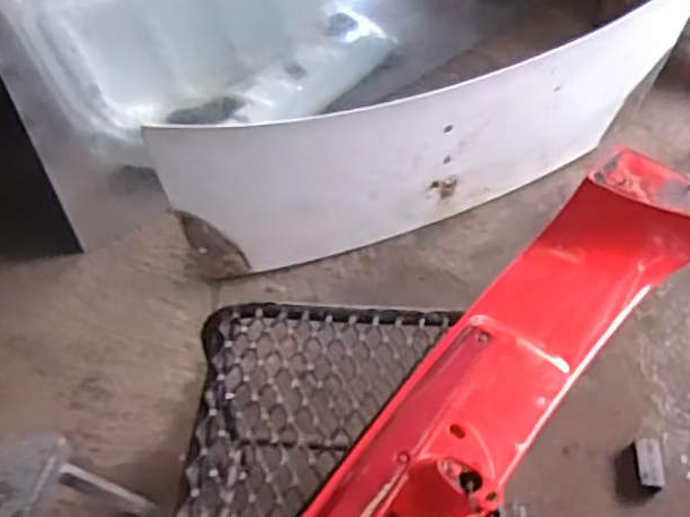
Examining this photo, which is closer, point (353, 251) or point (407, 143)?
point (407, 143)

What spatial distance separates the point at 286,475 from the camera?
90.4 cm

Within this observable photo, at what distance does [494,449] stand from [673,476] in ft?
2.50

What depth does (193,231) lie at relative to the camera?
155.2 centimetres

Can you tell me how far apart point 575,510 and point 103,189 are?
135.3cm

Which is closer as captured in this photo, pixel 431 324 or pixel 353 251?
pixel 431 324

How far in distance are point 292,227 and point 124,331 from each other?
0.49m

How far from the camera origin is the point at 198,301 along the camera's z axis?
5.867 ft

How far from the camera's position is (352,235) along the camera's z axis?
1.80 meters

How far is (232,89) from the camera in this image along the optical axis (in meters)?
2.36

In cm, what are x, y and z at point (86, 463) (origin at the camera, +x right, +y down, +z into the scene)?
(-51.0, 40.4, 146.7)

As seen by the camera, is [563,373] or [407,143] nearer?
[563,373]

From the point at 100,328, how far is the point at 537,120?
117.8 centimetres

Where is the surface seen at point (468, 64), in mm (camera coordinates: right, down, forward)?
(461, -728, 2672)

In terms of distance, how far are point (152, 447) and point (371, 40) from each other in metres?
1.63

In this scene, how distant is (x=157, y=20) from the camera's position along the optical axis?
2.12m

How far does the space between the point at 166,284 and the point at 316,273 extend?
37.3cm

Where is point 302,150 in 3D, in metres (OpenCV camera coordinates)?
(-0.090, -0.231, 1.538)

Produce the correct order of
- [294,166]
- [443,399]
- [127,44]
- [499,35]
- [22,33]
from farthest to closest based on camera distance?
[499,35] > [127,44] > [22,33] > [294,166] > [443,399]

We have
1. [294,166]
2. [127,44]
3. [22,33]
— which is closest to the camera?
[294,166]

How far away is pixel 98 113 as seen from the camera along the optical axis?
6.988 ft

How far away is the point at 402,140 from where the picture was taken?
160.7 cm

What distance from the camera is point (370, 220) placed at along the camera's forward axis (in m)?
1.78
